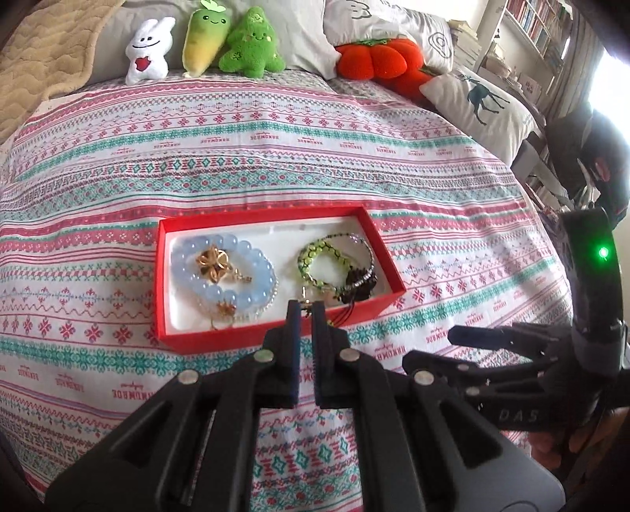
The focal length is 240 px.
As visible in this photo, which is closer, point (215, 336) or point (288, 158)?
point (215, 336)

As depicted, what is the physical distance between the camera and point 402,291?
17.6cm

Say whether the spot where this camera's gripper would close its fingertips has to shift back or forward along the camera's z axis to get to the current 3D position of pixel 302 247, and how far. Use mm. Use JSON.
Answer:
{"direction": "forward", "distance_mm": 75}

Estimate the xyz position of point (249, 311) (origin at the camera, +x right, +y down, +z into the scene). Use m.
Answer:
(-0.039, 0.044, 0.163)

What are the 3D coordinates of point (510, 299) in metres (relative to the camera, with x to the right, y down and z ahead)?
(0.326, 0.080, 0.274)

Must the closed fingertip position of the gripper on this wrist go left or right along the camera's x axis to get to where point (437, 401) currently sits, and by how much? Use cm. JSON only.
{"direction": "right", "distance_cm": 4.0}

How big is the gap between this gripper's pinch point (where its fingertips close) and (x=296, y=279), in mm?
59

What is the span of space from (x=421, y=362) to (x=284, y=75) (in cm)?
69.7

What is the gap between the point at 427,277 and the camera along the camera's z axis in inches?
10.24

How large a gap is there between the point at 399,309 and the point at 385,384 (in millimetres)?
183

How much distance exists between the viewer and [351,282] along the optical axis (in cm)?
18.0

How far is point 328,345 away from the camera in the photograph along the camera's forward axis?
0.09 m

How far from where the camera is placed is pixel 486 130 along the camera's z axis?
54.3 centimetres

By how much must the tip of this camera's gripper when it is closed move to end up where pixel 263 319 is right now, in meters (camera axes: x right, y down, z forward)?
(-0.029, 0.015, 0.033)

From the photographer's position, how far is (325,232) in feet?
0.71

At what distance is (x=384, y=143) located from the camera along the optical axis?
0.40 meters

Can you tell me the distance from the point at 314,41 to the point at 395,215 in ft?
2.07

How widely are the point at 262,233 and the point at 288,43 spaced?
0.64m

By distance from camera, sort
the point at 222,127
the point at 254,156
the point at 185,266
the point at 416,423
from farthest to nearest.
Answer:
1. the point at 222,127
2. the point at 254,156
3. the point at 185,266
4. the point at 416,423

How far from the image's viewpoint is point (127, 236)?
0.19 meters

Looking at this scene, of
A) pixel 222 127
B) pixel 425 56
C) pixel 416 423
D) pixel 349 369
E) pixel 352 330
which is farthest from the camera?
pixel 425 56

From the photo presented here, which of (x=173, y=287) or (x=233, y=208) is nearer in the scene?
(x=173, y=287)

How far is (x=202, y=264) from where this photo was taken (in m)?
0.17

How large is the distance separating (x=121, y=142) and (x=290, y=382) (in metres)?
0.39

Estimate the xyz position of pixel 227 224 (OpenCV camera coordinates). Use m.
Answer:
(-0.063, -0.019, 0.191)

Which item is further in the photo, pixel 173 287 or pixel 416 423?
pixel 173 287

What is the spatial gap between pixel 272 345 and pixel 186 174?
0.781 feet
